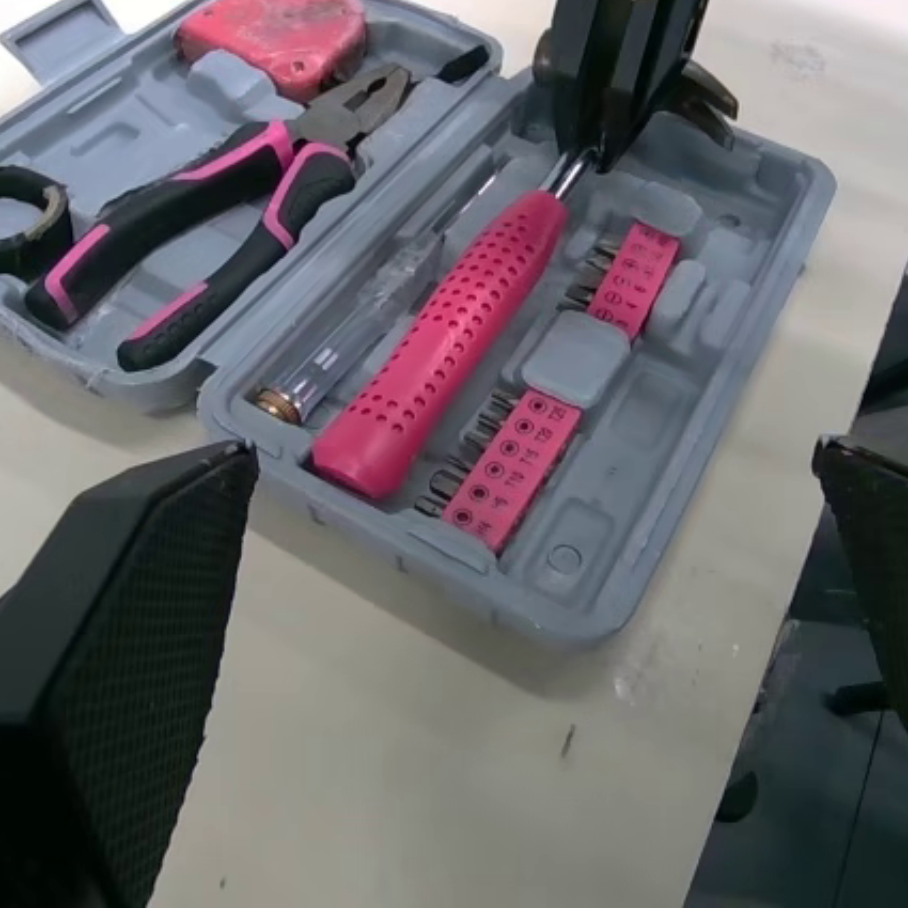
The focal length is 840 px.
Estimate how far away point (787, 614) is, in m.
0.21
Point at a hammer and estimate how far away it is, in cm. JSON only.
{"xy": [708, 99], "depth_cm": 27.2}
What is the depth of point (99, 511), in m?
0.07
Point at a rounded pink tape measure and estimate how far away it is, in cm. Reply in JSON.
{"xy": [274, 28], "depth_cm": 31.3}
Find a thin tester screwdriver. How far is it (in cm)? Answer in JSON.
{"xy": [396, 280], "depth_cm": 24.6}
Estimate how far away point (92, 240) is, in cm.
24.1
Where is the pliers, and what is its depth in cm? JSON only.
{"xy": [223, 204], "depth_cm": 26.7}
